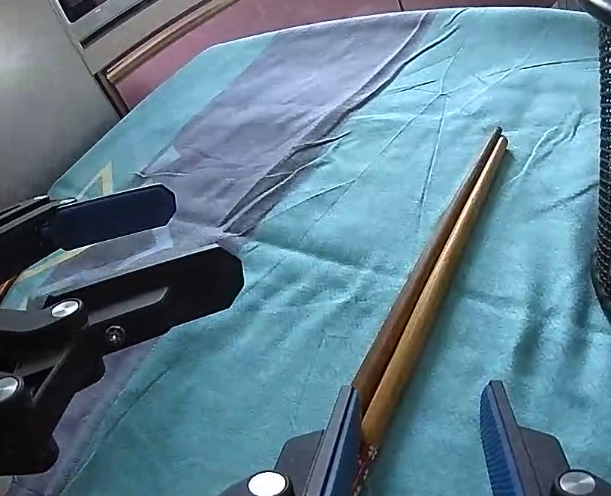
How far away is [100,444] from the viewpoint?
0.554 ft

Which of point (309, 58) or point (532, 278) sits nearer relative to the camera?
point (532, 278)

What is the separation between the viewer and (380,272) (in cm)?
16.9

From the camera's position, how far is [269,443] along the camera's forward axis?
0.139 meters

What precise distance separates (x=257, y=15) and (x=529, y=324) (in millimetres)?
795

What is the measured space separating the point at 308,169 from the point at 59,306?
0.161m

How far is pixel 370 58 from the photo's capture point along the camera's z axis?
0.995 ft

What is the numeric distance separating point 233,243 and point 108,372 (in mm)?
85

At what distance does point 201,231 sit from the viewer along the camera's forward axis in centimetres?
24.0

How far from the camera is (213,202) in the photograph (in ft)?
0.838

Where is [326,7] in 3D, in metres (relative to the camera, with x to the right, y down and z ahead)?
(0.018, -0.499, 0.868)

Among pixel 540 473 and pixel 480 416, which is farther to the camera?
pixel 480 416

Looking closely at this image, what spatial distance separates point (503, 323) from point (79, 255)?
0.275 metres

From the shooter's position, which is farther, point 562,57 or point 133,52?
point 133,52

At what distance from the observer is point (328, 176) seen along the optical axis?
0.738ft

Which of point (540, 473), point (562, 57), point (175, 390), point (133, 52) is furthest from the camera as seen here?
point (133, 52)

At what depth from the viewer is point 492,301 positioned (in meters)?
0.140

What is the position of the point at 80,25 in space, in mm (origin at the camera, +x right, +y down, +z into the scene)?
(-447, -414, 726)

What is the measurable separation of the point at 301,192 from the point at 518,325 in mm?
127

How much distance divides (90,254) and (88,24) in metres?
0.679

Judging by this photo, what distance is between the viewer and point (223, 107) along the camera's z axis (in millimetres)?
352

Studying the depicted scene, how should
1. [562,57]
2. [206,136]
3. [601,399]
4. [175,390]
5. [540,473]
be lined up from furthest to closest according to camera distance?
[206,136] → [562,57] → [175,390] → [601,399] → [540,473]

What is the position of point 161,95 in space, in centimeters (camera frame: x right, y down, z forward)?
(-15.9, -16.0, 45.8)
